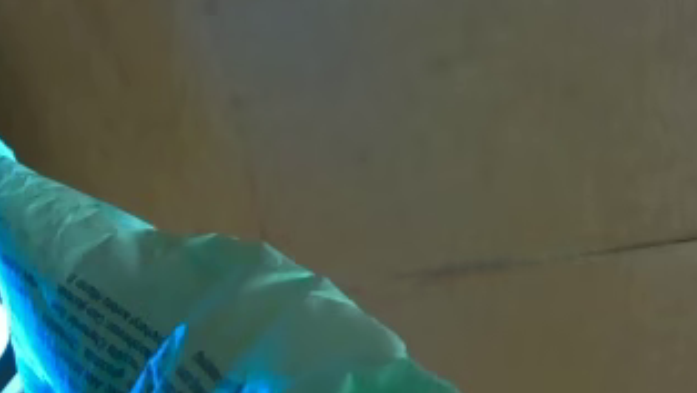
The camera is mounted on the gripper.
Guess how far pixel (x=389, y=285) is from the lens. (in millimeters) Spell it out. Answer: Two hundred forty-six millimetres.
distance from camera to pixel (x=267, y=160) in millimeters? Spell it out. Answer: Two hundred twenty-seven millimetres.
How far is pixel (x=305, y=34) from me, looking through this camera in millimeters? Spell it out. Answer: Two hundred two millimetres.
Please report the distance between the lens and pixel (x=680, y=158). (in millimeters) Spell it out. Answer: Two hundred four millimetres.
